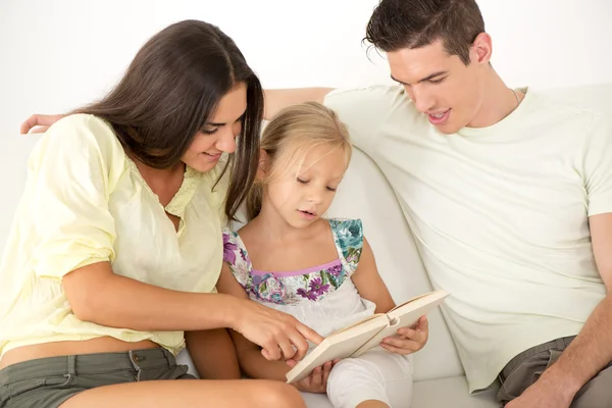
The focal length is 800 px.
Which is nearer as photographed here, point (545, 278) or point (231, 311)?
point (231, 311)

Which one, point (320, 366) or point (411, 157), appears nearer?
point (320, 366)

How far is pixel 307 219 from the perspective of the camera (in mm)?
2119

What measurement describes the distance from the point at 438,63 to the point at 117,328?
1.09 meters

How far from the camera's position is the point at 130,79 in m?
1.81

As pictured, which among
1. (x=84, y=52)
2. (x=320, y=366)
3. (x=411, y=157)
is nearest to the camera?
(x=320, y=366)

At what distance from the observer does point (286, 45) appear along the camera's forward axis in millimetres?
2926

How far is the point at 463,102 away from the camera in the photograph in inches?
87.0

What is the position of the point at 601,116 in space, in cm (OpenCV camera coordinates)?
(82, -24, 222)

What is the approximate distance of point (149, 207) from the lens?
5.91ft

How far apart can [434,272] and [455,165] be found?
318 millimetres

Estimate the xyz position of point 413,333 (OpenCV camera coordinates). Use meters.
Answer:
(0.27, 0.33, 2.02)

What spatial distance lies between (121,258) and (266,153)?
1.89ft

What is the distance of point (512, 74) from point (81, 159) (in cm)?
192

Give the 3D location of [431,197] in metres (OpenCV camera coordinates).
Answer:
(0.36, -0.02, 2.30)

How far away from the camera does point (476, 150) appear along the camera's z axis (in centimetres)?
226

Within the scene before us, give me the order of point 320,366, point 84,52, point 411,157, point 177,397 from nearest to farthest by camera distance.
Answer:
point 177,397, point 320,366, point 411,157, point 84,52

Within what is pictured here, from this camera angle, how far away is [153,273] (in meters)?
1.82

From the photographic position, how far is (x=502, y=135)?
225cm

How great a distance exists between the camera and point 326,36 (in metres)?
2.96

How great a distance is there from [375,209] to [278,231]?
365 mm

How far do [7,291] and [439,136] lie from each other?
1.24 meters

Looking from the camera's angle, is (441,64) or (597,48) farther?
(597,48)
